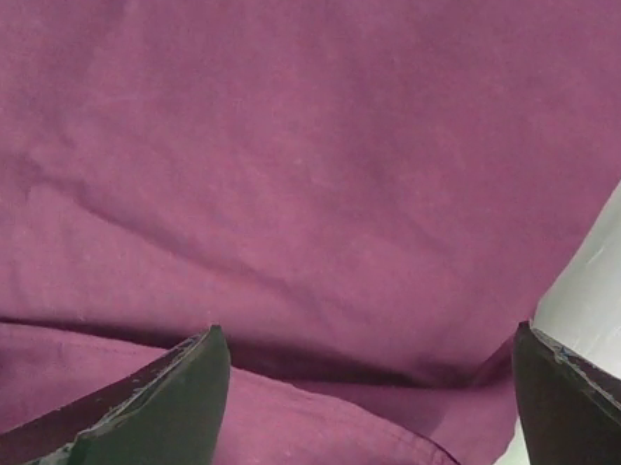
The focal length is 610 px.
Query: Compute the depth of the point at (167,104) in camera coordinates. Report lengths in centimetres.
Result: I'd estimate 23.0 centimetres.
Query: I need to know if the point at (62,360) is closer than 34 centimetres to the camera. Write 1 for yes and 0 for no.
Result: 1
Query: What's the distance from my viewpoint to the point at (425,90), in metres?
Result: The camera is 0.250 metres from the point at (425,90).
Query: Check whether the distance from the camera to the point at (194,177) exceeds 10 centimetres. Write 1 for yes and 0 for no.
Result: 1
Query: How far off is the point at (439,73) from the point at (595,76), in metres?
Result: Just about 0.077 metres.
